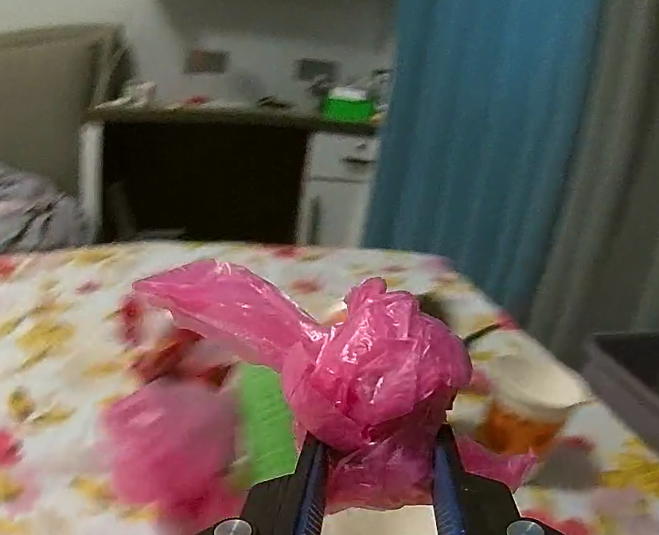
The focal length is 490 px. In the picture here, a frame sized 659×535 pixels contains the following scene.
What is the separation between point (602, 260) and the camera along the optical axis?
647 mm

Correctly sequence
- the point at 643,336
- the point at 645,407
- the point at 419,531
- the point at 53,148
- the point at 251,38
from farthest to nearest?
the point at 251,38
the point at 53,148
the point at 643,336
the point at 645,407
the point at 419,531

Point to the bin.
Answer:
(648,373)

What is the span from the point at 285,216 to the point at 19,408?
1.370 m

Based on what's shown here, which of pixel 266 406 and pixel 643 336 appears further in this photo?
pixel 643 336

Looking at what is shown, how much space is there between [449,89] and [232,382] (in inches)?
38.09

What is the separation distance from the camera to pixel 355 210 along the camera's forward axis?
1.638 meters

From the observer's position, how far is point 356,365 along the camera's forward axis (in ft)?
0.372

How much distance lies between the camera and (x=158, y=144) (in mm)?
1660

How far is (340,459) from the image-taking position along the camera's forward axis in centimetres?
11.0

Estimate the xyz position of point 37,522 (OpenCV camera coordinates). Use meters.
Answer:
(-0.194, 0.154, 0.240)

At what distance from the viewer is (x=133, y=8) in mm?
1683

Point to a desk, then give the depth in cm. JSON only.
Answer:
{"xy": [225, 166], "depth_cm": 167.7}

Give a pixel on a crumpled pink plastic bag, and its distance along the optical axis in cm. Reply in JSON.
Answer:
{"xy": [376, 373], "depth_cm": 11.2}

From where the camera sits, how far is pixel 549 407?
0.306m

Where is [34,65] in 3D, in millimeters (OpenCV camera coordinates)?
(-1117, -783, 1467)

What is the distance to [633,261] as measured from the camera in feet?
2.006

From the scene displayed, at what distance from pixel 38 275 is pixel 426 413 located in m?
0.638

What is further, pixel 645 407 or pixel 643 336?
pixel 643 336

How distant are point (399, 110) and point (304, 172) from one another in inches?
14.73
